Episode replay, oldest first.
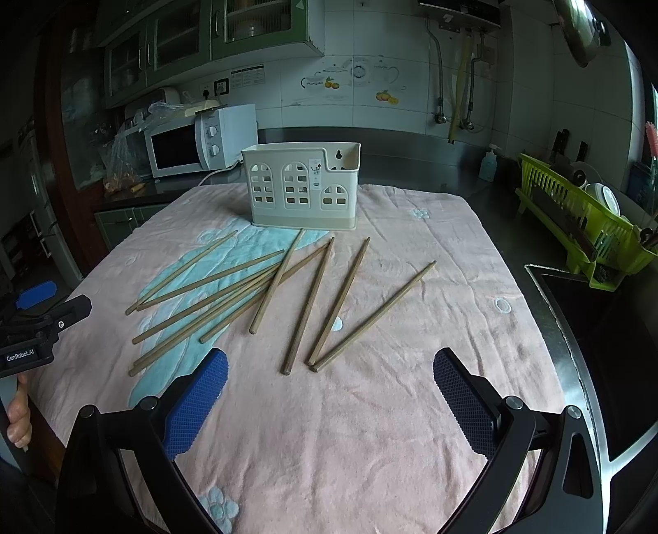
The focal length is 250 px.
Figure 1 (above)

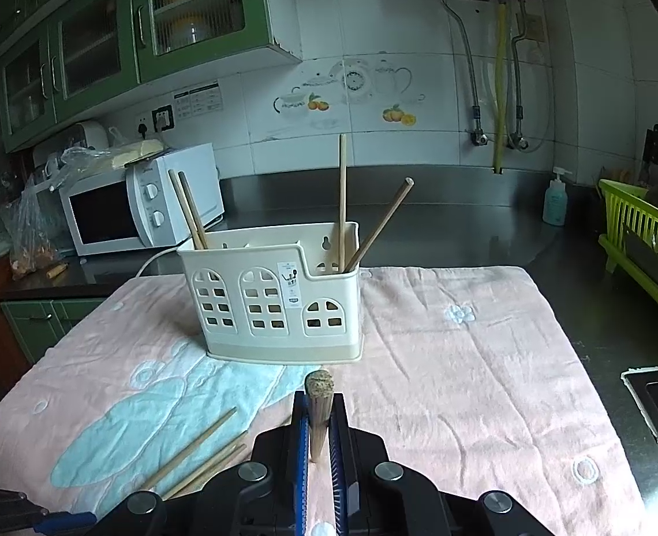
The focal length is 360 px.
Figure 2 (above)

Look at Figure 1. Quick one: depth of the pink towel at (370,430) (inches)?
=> 7.1 inches
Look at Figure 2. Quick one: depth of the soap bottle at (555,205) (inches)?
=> 32.7 inches
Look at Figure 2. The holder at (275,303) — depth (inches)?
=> 14.4 inches
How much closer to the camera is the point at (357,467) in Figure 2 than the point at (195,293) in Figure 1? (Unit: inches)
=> 9.4 inches
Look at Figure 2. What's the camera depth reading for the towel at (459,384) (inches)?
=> 13.2 inches
